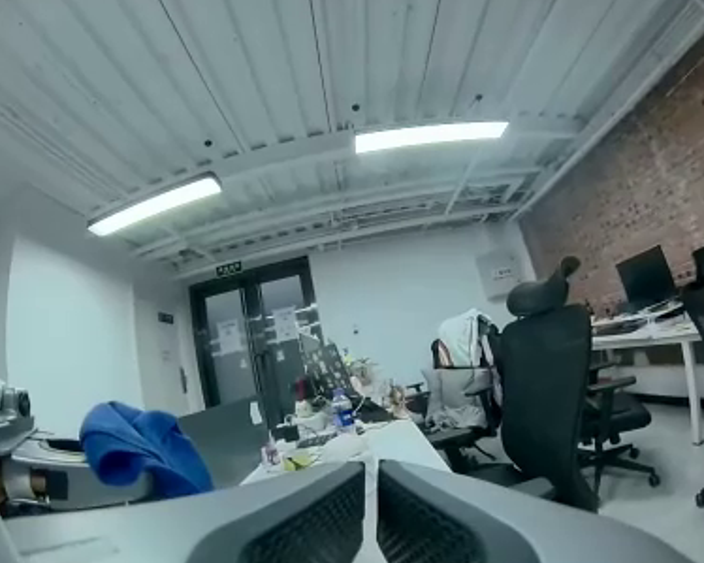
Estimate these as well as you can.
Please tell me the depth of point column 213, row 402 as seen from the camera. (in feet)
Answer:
11.9 ft
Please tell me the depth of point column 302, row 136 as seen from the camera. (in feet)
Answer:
7.5 ft
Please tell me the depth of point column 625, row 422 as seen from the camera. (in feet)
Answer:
3.2 ft
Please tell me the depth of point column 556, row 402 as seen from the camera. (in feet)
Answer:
2.1 ft
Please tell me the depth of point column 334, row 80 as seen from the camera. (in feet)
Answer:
6.0 ft
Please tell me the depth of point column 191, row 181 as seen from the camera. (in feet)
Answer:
6.1 ft
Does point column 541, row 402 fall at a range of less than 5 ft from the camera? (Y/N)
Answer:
Y
